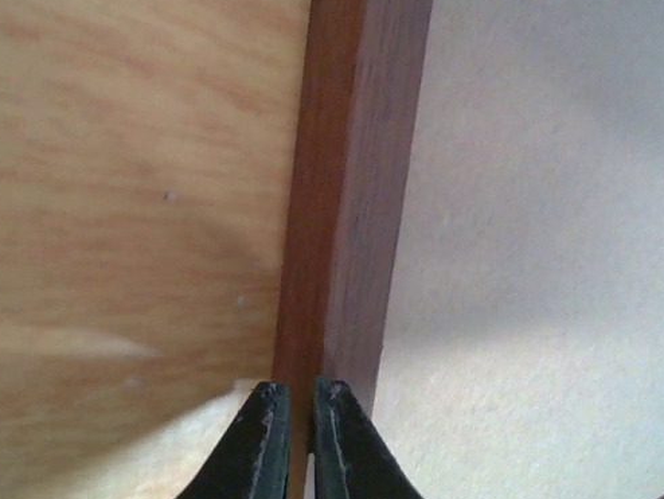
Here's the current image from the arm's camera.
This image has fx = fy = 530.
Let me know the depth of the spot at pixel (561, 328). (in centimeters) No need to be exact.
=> Close to 17 cm.
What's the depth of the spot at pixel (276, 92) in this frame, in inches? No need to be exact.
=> The camera is 4 in from the spot at pixel (276, 92).
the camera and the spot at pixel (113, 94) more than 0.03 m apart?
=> yes
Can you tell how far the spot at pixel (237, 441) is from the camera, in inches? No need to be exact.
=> 3 in.
